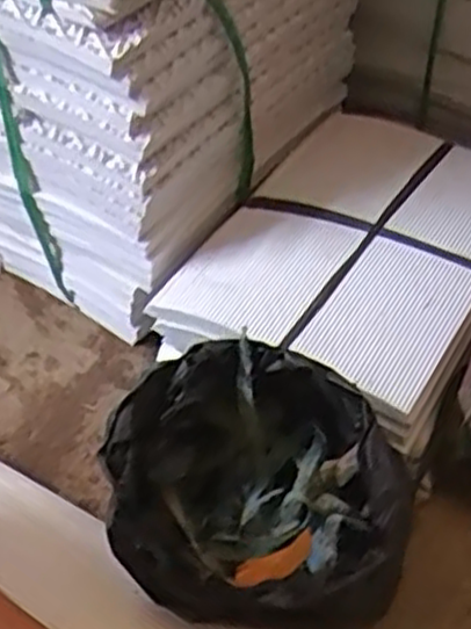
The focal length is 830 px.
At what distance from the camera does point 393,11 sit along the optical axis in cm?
72.1

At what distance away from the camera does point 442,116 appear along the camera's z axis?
0.752 meters

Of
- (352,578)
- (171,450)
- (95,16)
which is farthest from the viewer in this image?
(95,16)

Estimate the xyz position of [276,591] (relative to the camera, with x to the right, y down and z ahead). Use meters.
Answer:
(0.021, 0.144, 0.424)

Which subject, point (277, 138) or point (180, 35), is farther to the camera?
point (277, 138)

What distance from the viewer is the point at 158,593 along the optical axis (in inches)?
17.55

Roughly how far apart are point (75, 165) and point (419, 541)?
33.7 centimetres

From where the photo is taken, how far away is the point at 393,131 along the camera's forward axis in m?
0.684

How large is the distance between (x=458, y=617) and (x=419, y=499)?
3.59 inches

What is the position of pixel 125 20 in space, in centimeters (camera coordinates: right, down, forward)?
(-6.5, -17.8, 53.8)

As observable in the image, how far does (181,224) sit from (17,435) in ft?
0.631

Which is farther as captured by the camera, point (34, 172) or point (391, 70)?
point (391, 70)

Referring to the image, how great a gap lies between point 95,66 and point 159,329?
170 millimetres

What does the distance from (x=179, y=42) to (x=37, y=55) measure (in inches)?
3.48

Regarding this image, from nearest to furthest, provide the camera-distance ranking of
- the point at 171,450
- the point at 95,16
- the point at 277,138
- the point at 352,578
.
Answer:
1. the point at 352,578
2. the point at 171,450
3. the point at 95,16
4. the point at 277,138

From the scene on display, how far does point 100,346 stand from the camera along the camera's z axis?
2.182 ft

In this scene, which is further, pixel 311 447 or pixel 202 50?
pixel 202 50

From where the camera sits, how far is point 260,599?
42.3cm

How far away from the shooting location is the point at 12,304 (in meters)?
0.706

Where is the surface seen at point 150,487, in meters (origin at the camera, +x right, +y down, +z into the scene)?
(-0.047, 0.097, 0.465)

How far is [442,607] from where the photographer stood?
485mm

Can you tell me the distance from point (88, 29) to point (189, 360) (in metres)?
0.208

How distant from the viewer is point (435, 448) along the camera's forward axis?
534 mm
